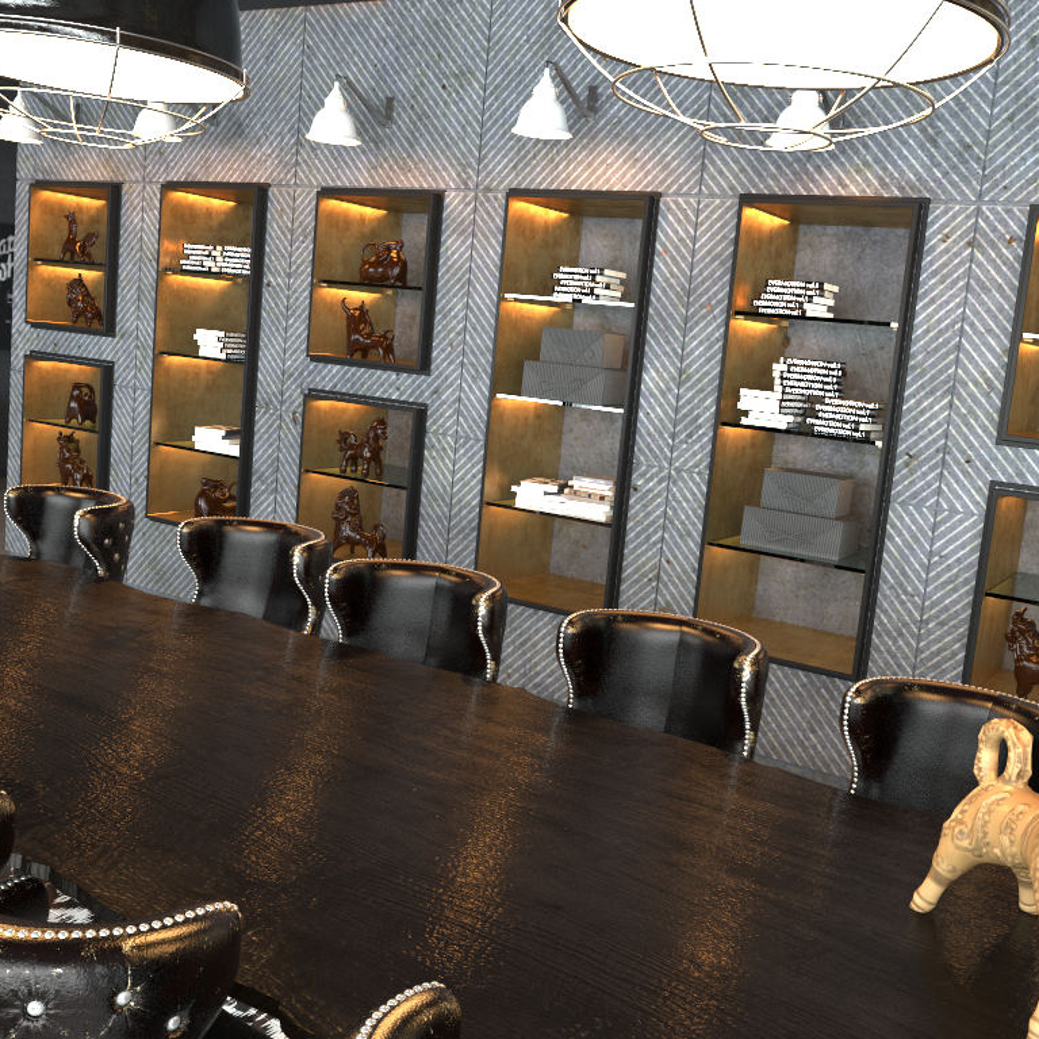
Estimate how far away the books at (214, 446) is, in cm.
653.6
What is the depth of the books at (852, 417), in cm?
479.3
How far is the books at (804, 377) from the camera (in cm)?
484.1
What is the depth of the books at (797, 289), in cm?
484.8
